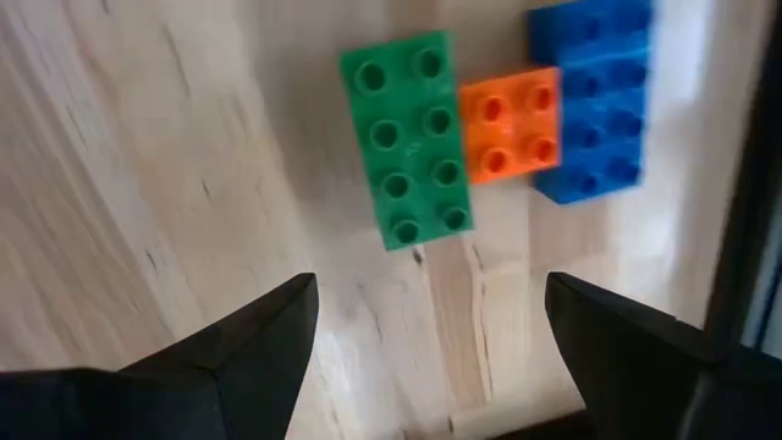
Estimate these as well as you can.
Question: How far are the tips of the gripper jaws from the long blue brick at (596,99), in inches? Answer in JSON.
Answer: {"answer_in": 3.3}

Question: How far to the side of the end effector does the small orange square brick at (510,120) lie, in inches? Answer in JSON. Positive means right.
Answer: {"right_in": 1.0}

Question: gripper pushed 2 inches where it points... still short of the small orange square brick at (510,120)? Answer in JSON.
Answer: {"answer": false}

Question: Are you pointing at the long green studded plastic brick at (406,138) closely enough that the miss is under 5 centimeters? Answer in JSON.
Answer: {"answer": true}

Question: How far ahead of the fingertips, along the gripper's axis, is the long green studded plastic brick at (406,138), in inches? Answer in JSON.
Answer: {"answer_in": 0.9}

